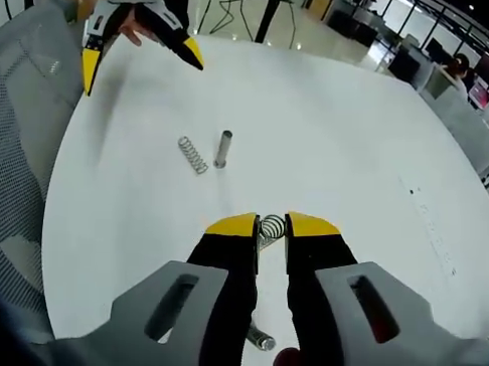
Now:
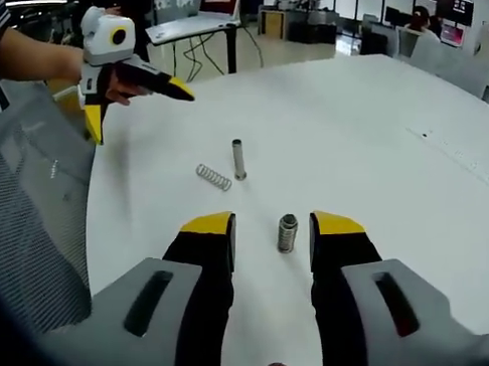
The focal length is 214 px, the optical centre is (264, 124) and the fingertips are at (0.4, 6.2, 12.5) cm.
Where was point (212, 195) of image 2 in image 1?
[186, 173]
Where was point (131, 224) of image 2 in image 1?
[97, 167]
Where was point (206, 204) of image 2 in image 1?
[179, 181]
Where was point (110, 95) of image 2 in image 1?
[122, 30]
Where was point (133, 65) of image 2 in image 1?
[153, 11]
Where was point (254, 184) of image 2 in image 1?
[229, 176]
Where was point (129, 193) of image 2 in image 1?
[107, 132]
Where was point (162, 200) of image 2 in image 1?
[134, 159]
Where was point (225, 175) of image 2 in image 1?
[205, 158]
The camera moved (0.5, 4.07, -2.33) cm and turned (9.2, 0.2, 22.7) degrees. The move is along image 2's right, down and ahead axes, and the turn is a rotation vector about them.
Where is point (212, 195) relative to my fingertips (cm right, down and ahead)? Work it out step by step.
Match in image 1: (186, 173)
Lens distortion: small
With the camera's turn undone = (186, 173) rotated by (-9.2, -0.2, -22.7) degrees = (214, 239)
Parallax in y = 239 - 195 = 44 px
Pixels from centre = 239 - 124 = 115 px
Depth = (focal length · move down - pixels from centre · move ahead) / parallax = (214 · 4.07 - 115 · (-2.33)) / 44 = (870.98 - (-267.95)) / 44 = 1138.93 / 44 = 25.9 cm
Right of the camera ≈ -6.8 cm
Down from the camera ≈ 9.3 cm
From the fingertips = (right, down, depth) - fingertips = (-6.8, 9.3, 25.9) - (0.4, 6.2, 12.5) = (-7.2, 3.1, 13.4) cm
If I closed now, would that point be between the fingertips? no
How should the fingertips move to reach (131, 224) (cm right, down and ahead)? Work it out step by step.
Match in image 1: (97, 167)
Lens distortion: too large to triangulate
Estimated depth ≈ 19.9 cm
Right of the camera ≈ -16.1 cm
Down from the camera ≈ 12.2 cm
From the fingertips = (right, down, depth) - fingertips = (-16.1, 12.2, 19.9) - (0.4, 6.2, 12.5) = (-16.5, 6.0, 7.4) cm
If I closed now, would that point be between the fingertips? no
